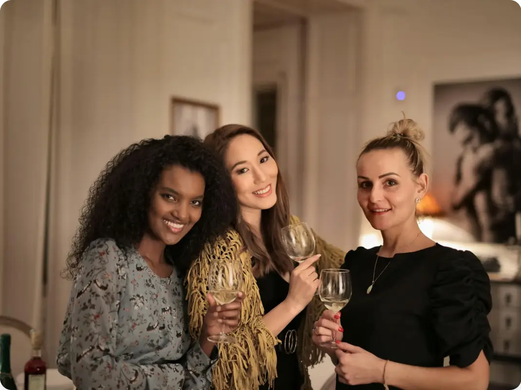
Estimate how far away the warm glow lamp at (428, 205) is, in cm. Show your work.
Endpoints: (416, 209), (442, 209)
Actual span ≈ 24.6 cm
Span in the image = 442 − 416 = 26 px
Focal length ≈ 580 px
Distance = focal length × actual span / span in the image = 580 × 24.6 / 26 = 548.8 cm
